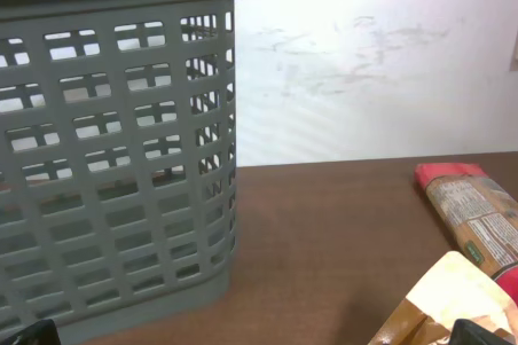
Would the brown snack bag at (428,343) be on the right or left hand side of a person facing the camera head-on?
left
Suppose the picture is rotated 270 degrees counterclockwise. Is the brown snack bag at (428,343) then in the top or bottom half?
bottom
